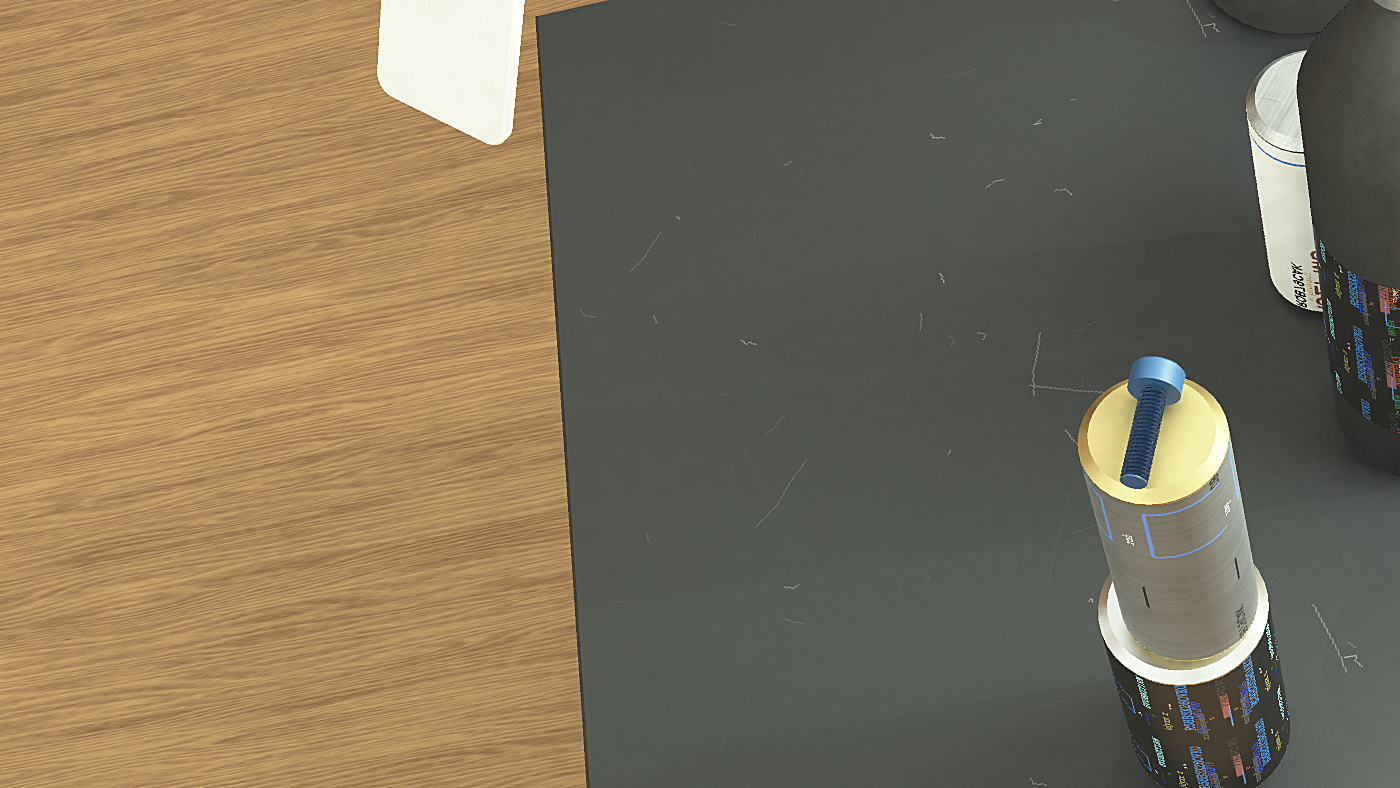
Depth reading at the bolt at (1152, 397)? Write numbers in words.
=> One hundred four centimetres.
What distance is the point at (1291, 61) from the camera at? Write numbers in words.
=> One hundred twenty-seven centimetres.
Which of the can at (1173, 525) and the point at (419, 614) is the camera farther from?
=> The point at (419, 614).
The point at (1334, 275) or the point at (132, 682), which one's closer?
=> The point at (1334, 275).
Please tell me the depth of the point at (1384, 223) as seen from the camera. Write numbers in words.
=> One hundred fourteen centimetres.
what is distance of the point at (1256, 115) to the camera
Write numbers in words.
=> One hundred twenty-six centimetres.
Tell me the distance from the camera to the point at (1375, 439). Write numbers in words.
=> One hundred twenty-nine centimetres.
